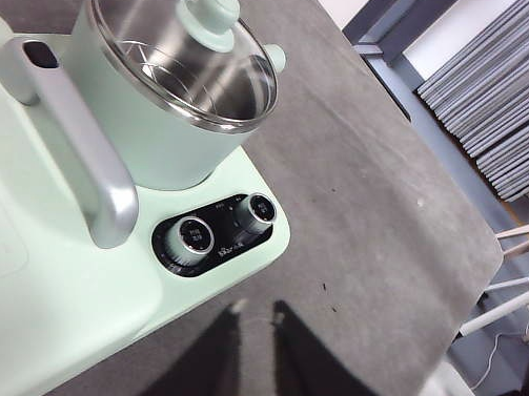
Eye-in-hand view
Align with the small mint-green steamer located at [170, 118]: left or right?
Confirmed: left.
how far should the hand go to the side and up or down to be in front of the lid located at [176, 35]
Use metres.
Move 0.060 m left and 0.064 m up.
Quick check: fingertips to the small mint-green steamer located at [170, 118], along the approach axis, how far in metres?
Close to 0.212 m.
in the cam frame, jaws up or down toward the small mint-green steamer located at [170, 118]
Up from the camera's view.
